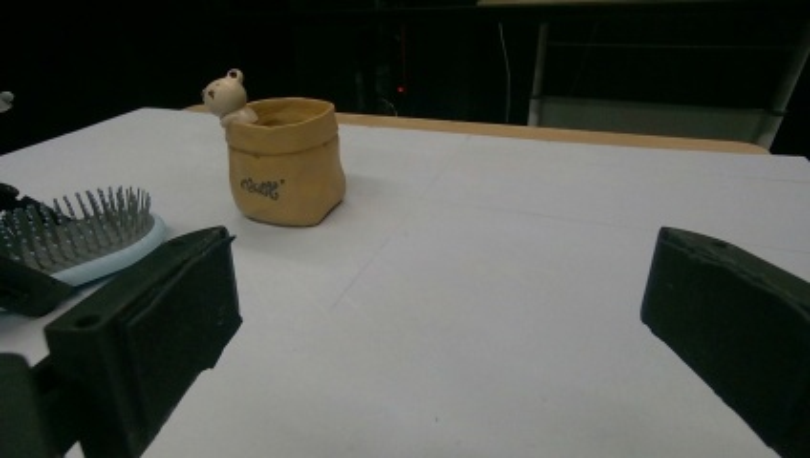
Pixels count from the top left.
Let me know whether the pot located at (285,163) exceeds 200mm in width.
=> no
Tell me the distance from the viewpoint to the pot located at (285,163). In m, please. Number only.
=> 0.275
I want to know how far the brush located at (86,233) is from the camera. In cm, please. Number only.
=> 26.1
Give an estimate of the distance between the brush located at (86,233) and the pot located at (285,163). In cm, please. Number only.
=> 13.2
